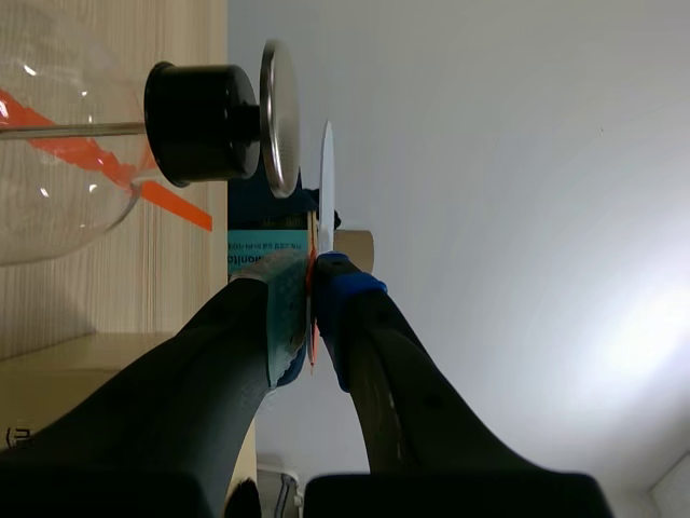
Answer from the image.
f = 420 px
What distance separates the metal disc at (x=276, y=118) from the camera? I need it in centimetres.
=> About 12.8 cm.
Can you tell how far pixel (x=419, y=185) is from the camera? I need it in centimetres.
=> About 107.7 cm.
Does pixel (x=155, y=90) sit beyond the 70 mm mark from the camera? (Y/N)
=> Y.
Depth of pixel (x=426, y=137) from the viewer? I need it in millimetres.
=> Looks like 1003 mm.
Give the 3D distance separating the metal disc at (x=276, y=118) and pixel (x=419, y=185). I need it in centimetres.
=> Looks like 98.0 cm.
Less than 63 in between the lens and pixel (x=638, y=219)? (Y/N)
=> Y.
